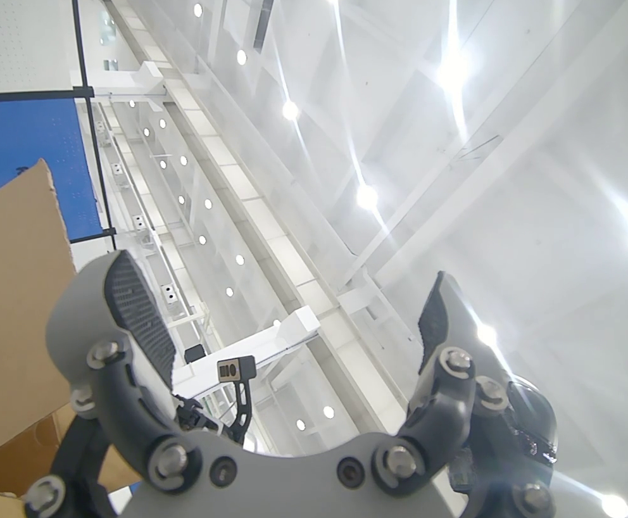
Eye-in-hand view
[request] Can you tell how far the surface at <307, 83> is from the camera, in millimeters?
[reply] 3652 millimeters
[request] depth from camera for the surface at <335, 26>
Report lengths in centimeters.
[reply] 309.8 centimeters
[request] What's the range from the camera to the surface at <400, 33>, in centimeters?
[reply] 268.8 centimeters
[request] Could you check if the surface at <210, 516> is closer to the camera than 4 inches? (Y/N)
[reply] Y
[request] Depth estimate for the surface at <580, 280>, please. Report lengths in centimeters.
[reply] 235.1 centimeters
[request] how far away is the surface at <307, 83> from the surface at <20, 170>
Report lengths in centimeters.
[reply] 305.8 centimeters
